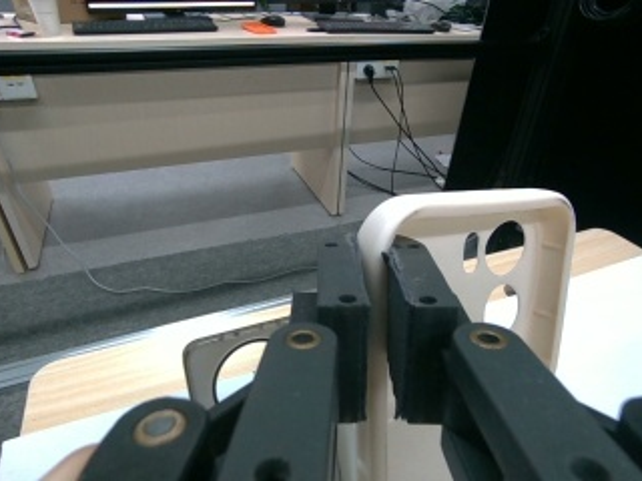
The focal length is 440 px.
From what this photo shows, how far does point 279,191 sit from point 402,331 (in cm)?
207.2

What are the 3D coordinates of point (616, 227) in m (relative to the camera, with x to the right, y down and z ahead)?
(0.865, -0.038, 1.242)

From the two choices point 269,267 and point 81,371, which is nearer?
point 81,371

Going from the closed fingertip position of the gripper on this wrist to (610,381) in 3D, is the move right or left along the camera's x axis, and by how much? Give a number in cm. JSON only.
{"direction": "right", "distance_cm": 26.3}

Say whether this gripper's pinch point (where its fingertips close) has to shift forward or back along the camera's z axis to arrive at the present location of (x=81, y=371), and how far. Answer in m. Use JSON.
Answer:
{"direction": "forward", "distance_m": 0.311}

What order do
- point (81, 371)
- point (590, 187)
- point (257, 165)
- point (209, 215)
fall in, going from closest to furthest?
point (81, 371)
point (590, 187)
point (209, 215)
point (257, 165)

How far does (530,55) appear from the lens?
1297mm

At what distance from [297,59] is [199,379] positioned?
3.160ft

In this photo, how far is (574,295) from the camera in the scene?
0.508 metres

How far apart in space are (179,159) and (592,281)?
4.553 ft

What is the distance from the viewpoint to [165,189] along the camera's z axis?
6.953ft

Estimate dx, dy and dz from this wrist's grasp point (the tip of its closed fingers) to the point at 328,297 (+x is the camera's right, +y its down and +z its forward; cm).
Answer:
(-1.2, 0.4, -2.9)

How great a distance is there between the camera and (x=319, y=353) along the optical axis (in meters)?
0.069

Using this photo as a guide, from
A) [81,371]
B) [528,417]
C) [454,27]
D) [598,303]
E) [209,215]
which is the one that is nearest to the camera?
[528,417]

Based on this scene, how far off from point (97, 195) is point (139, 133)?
73.6 cm

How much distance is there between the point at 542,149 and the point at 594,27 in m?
0.375

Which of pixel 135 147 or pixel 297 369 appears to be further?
pixel 135 147

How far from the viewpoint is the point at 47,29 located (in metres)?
1.333

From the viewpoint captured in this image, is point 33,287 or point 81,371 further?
point 33,287

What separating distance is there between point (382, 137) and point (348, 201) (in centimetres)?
37.1

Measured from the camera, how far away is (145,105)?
1425 mm

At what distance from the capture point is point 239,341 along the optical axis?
24.8 centimetres

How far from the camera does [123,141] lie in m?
1.467

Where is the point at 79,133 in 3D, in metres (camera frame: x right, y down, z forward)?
(-0.774, -0.344, 1.400)

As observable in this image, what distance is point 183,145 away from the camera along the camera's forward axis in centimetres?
154.6

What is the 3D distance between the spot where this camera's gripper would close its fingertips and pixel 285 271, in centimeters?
150.8

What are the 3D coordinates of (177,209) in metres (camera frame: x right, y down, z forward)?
(-0.644, -0.140, 1.967)
